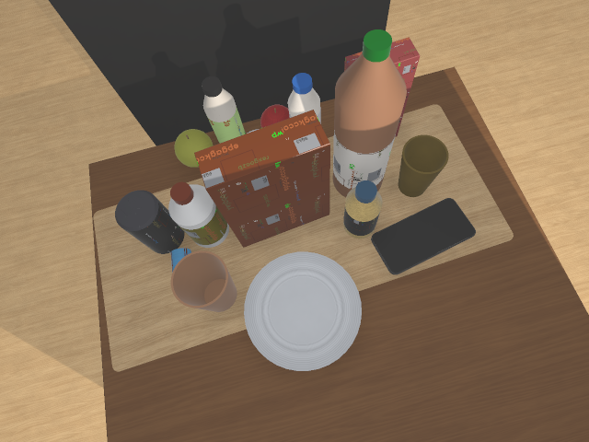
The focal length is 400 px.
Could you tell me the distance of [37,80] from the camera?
2.040m

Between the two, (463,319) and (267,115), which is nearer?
(463,319)

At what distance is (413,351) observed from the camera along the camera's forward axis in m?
0.594

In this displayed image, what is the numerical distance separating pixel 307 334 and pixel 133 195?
33.7 cm

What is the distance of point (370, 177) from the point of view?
24.19 inches

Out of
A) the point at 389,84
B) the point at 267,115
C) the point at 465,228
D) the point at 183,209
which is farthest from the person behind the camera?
the point at 267,115

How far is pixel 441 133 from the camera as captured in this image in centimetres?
72.7

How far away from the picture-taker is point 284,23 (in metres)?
1.006

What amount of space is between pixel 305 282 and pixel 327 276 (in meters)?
0.037

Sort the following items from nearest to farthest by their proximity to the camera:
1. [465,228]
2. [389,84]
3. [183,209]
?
1. [389,84]
2. [183,209]
3. [465,228]

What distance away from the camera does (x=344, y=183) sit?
65.0cm

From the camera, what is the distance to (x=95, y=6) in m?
0.845

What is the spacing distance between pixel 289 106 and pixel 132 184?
1.090 ft

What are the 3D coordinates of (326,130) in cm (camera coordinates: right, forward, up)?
(6.0, 75.0, 17.2)

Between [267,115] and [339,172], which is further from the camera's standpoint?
[267,115]

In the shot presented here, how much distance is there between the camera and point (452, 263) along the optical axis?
2.092 ft

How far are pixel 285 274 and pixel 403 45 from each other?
1.259 feet

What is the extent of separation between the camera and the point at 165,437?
577 millimetres

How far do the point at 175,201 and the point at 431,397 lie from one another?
459mm

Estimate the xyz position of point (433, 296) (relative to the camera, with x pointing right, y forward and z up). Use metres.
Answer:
(0.218, 0.621, -0.118)

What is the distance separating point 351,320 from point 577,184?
1.485 metres

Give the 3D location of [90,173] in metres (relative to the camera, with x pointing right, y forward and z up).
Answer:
(-0.389, 0.756, 0.091)
